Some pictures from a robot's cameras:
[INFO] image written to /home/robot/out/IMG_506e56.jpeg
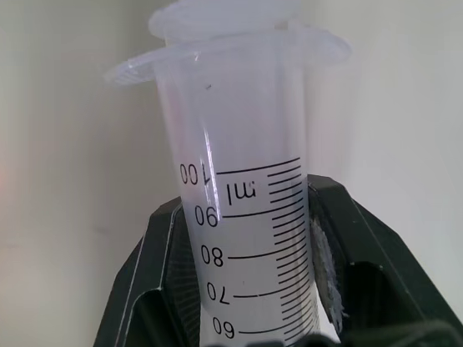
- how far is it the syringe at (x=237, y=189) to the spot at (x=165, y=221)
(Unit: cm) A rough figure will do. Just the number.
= 2
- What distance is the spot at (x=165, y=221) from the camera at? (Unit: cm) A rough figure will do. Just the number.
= 8
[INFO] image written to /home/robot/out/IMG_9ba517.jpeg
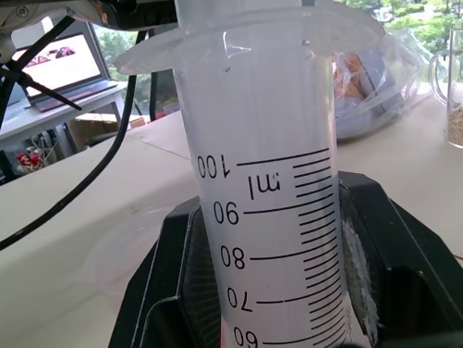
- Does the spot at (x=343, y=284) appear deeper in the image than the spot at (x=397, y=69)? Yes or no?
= No.
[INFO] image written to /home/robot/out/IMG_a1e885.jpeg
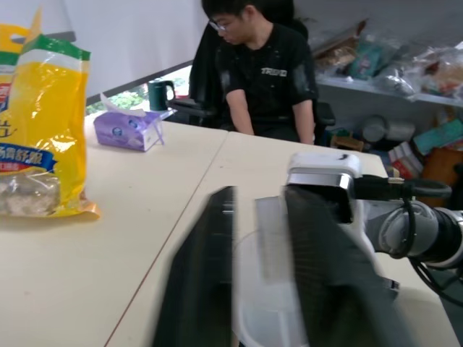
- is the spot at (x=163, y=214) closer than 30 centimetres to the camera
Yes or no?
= No.
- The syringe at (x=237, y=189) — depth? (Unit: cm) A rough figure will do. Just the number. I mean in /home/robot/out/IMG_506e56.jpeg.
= 7
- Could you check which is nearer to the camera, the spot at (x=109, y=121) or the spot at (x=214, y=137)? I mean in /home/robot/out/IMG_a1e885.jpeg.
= spot at (x=109, y=121)
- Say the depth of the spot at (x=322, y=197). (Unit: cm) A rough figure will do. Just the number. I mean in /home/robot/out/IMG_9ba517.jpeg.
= 8
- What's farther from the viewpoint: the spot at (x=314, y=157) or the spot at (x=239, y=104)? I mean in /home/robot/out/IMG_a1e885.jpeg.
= spot at (x=239, y=104)
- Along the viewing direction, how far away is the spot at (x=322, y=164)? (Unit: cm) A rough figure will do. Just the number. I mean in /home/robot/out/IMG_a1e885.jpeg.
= 18
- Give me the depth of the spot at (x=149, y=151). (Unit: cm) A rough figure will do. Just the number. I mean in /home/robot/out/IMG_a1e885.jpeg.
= 65
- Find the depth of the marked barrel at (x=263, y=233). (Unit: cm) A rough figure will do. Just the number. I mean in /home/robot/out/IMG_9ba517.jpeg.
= 7
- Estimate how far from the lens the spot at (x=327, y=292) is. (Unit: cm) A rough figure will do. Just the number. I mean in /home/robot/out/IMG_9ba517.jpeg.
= 8
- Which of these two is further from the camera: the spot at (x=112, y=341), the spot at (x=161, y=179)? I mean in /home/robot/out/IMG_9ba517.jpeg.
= spot at (x=161, y=179)
